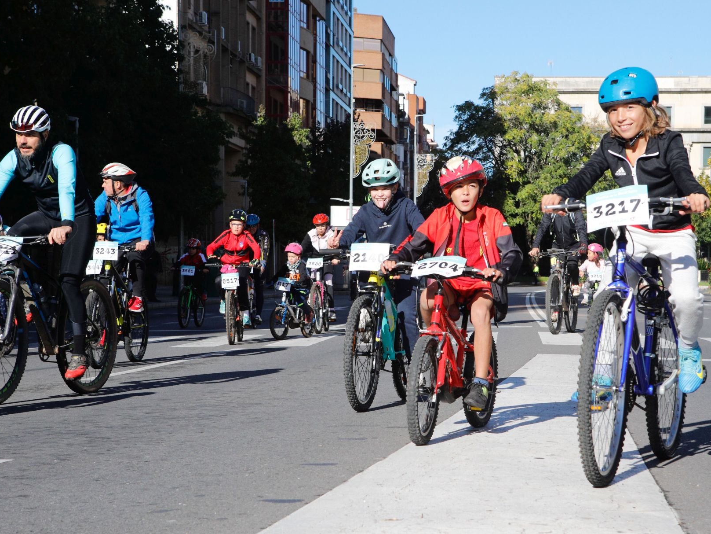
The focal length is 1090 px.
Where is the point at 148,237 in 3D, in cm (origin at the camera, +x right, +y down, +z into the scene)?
(-200, -29, 1056)

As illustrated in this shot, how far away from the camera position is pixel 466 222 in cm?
640

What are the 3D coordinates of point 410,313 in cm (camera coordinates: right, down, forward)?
(39, 33, 773)

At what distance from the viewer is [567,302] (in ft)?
54.4

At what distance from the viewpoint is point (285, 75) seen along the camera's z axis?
2474 inches

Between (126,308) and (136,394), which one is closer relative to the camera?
(136,394)

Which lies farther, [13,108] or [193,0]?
[193,0]

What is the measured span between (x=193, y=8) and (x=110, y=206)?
124 ft

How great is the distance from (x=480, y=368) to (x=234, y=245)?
9.82 meters

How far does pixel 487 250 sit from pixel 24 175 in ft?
11.3

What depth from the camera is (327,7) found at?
3136 inches

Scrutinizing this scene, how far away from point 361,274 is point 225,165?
4476 centimetres

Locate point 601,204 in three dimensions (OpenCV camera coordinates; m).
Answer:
(1.15, -0.29, 5.12)

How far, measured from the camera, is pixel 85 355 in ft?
26.1

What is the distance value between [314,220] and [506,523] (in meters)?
12.7

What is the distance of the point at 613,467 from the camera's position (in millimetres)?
4881

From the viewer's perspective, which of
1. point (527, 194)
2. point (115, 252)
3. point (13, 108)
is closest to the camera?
point (115, 252)

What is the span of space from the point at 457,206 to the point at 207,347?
787 cm

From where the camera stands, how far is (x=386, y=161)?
8064 millimetres

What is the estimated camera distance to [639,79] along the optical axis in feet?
18.4

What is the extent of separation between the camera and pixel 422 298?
6070 millimetres

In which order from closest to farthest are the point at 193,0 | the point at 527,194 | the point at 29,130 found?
1. the point at 29,130
2. the point at 193,0
3. the point at 527,194

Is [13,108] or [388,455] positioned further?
[13,108]
